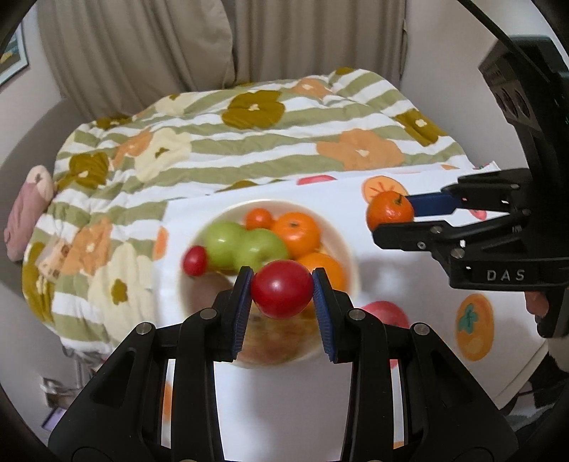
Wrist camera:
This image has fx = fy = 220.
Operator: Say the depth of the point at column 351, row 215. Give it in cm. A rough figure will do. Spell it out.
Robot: Twenty-nine centimetres.
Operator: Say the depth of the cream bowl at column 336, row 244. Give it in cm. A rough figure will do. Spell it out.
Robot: Twenty-four centimetres.
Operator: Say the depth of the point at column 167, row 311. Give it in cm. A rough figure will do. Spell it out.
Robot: Twenty-two centimetres.
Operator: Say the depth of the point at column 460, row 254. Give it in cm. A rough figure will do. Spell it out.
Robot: Eight centimetres.
